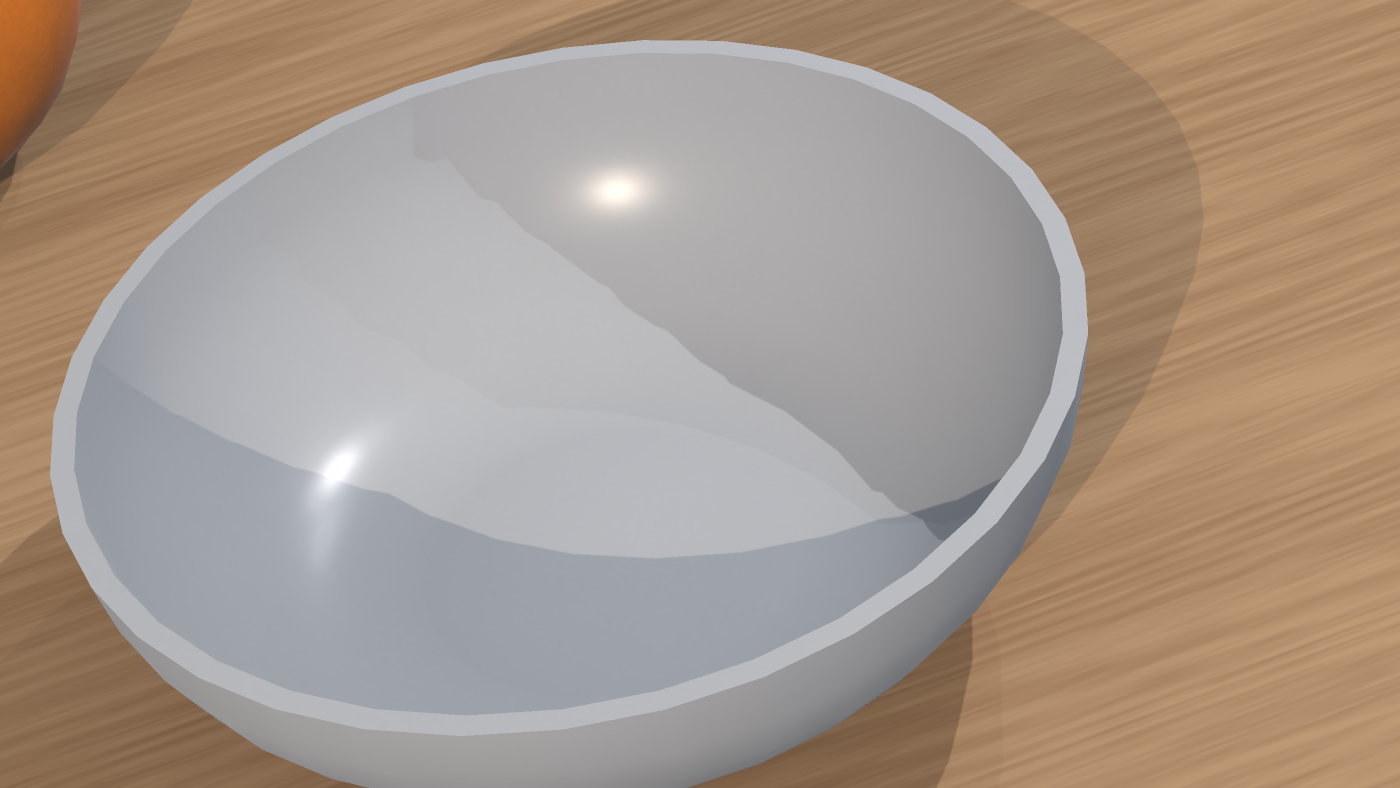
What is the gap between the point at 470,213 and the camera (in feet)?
1.439

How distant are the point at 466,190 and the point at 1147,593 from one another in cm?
11.2

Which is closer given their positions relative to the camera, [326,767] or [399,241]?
[326,767]

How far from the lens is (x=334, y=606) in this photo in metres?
0.408

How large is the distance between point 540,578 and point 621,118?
6.9 centimetres

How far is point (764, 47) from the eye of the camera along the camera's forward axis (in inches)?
16.81

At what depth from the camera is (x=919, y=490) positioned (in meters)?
0.404

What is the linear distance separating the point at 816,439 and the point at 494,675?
56 mm

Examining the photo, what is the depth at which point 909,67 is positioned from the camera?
0.488 metres

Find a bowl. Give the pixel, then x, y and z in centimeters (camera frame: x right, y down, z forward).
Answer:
[577, 416], at (-1.7, 0.3, 43.1)

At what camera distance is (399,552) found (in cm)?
41.6

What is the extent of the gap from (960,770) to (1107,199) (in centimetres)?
11.1

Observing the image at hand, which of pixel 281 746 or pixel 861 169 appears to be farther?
pixel 861 169

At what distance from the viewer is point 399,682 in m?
0.397

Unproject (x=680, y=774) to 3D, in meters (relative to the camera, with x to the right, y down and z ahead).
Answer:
(-0.002, 0.042, 0.349)

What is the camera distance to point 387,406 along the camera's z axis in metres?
0.431

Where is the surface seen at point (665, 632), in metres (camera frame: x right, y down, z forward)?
(-0.004, 0.030, 0.397)

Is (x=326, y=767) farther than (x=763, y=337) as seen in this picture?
No
